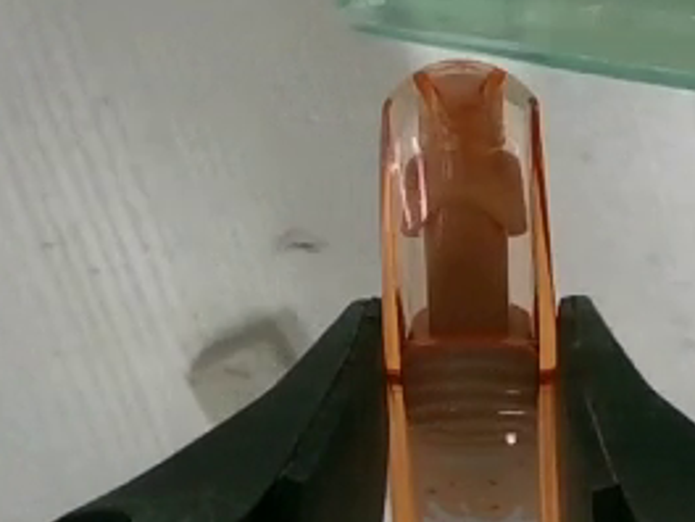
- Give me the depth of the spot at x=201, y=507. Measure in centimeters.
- 8.1 cm
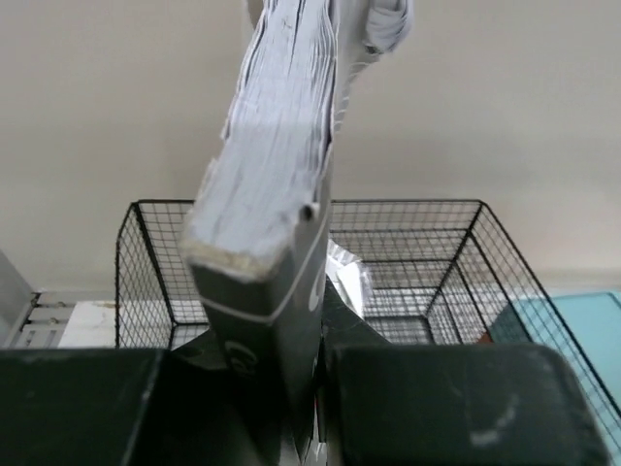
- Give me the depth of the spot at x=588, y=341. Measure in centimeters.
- 44.7 cm
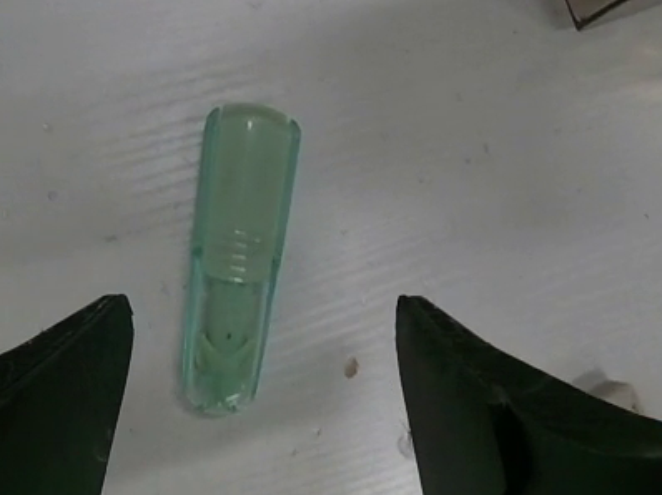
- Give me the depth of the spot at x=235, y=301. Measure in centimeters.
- 17.7 cm
